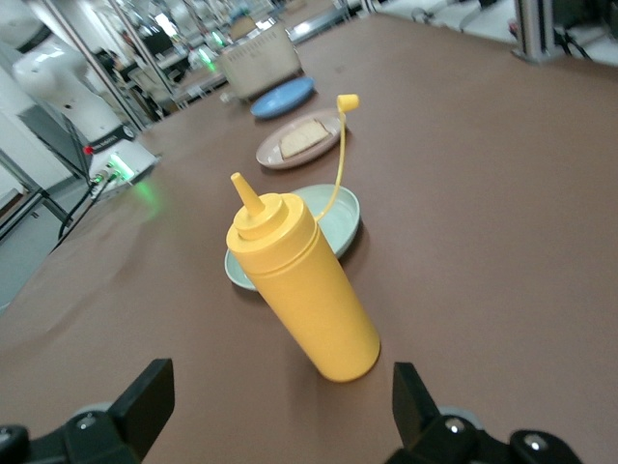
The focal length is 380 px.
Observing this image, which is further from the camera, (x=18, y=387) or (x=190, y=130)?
(x=190, y=130)

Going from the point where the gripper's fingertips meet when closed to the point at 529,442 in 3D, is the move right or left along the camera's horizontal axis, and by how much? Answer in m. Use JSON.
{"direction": "right", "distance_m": 0.067}

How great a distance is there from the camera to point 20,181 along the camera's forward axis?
1.787 m

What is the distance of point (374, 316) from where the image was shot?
14.39 inches

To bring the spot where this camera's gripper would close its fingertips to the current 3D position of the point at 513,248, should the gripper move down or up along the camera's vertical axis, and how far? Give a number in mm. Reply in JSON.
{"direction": "up", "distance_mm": 45}

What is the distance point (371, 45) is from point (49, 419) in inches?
46.56

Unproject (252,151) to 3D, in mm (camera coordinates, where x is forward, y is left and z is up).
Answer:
(881, 139, 194)

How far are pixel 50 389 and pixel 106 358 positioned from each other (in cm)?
8.8

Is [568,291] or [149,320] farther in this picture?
[149,320]

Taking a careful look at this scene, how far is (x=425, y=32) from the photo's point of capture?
1.013 metres

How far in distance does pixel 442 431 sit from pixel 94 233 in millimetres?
1012

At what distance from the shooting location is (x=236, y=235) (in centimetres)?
25.1

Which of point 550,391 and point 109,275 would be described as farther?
point 109,275

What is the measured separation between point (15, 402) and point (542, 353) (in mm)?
646

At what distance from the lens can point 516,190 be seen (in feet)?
1.352

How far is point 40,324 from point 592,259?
2.704 ft

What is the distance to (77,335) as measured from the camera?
0.583 meters

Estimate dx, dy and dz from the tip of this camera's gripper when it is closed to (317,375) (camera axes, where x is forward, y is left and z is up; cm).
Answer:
(17.8, -1.6, -7.0)

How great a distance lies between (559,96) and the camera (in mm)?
514

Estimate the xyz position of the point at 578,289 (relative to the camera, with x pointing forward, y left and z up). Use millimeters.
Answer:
(297, -215, -45)

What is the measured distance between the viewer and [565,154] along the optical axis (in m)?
0.422

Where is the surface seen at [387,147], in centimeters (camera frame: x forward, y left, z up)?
(61.2, -12.5, 14.1)

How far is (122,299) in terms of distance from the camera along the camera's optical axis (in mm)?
610

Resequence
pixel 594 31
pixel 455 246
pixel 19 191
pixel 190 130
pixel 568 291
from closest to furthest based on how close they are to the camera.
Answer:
pixel 568 291 → pixel 455 246 → pixel 594 31 → pixel 190 130 → pixel 19 191

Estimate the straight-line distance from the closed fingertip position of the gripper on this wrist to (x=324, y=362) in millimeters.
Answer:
152

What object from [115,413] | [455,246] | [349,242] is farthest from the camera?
[349,242]

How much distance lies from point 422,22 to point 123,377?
118.1 cm
